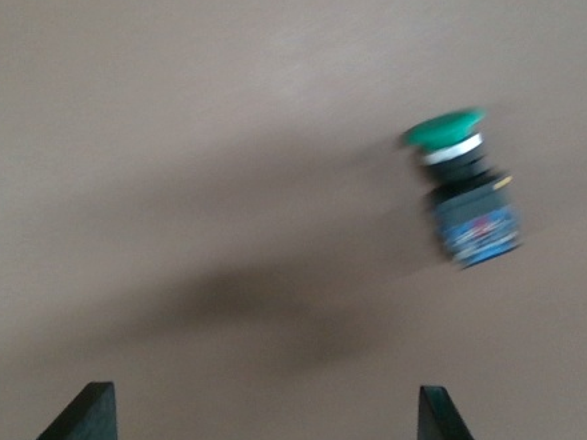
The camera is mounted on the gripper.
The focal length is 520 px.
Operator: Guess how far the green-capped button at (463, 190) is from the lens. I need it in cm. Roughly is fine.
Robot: 27 cm
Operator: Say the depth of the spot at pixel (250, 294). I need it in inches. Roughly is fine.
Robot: 12 in
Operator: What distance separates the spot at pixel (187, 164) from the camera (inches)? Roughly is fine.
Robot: 12 in
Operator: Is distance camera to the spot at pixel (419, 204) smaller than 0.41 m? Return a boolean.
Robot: true
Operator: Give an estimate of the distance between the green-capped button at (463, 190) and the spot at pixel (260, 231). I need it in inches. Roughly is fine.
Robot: 5 in
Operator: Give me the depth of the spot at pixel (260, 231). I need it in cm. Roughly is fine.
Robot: 30 cm
